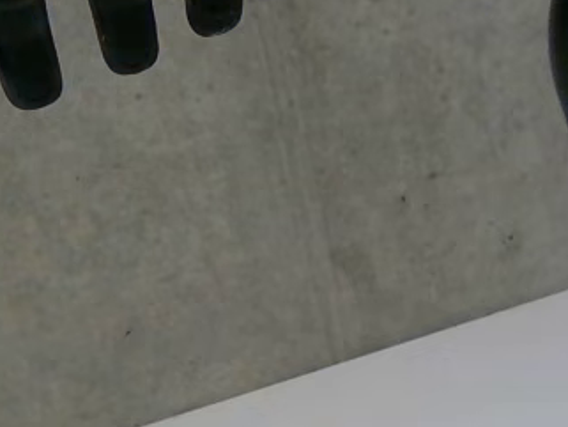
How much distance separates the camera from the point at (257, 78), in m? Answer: 0.678
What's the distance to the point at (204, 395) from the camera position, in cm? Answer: 70.3
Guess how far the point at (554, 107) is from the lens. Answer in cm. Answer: 76.4
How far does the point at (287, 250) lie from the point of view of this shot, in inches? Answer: 27.9
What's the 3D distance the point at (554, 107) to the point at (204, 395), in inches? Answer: 18.7
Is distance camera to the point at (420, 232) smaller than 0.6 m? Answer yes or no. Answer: No
